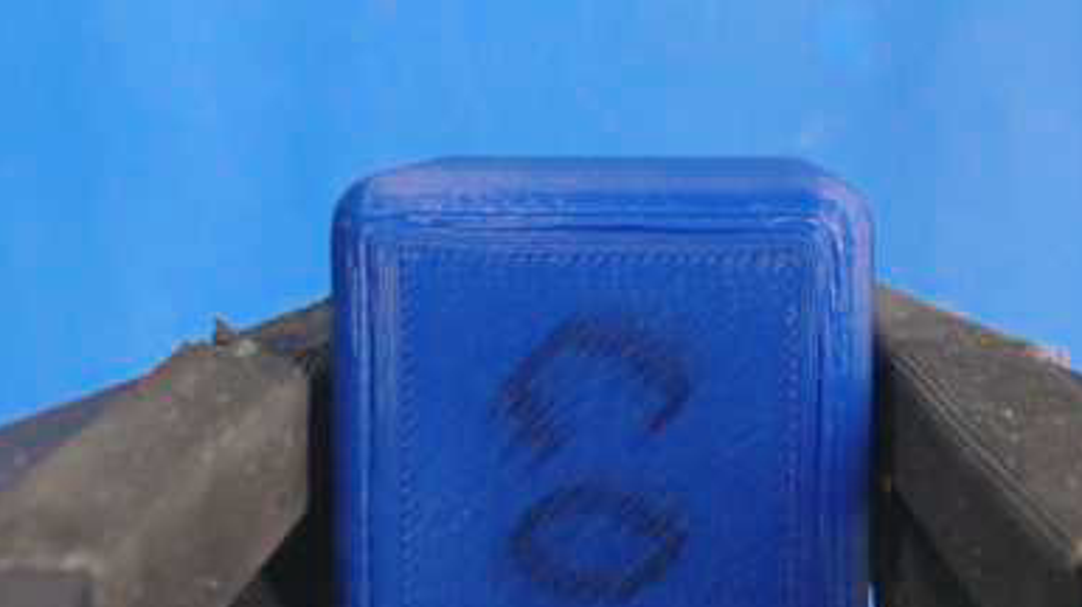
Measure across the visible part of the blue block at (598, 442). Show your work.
True size ≈ 3.8 cm
Opposite edges: (335, 442), (867, 442)
Size in pixels = 867 - 335 = 532 px
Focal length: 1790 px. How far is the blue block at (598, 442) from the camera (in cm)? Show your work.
Distance = focal length · true size / size in pixels = 1790 · 3.8 / 532 = 12.8 cm
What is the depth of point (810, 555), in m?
0.129
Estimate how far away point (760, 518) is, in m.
0.128
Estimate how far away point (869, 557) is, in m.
0.131
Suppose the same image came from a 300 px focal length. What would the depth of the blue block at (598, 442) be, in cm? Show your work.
Distance = focal length · true size / size in pixels = 300 · 3.8 / 532 = 2.1 cm
